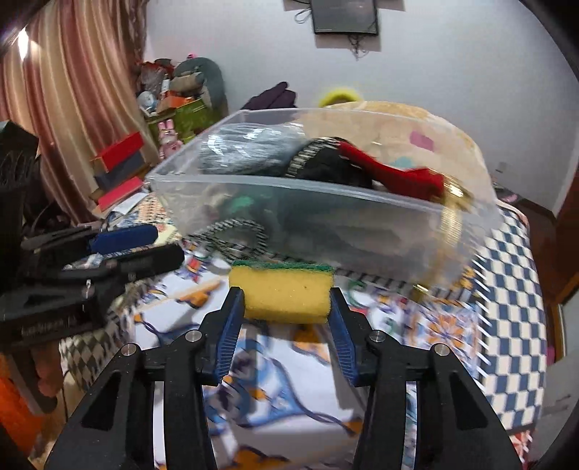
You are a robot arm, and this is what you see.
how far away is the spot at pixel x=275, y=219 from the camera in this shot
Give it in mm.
Approx. 146 mm
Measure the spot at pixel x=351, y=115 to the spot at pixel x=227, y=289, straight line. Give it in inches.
Approx. 8.4 in
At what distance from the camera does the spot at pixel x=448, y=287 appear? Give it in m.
Approx. 0.129 m
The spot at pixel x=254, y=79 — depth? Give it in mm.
Approx. 1321 mm
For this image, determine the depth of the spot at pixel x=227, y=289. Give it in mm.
Approx. 164 mm
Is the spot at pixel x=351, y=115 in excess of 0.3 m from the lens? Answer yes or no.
No
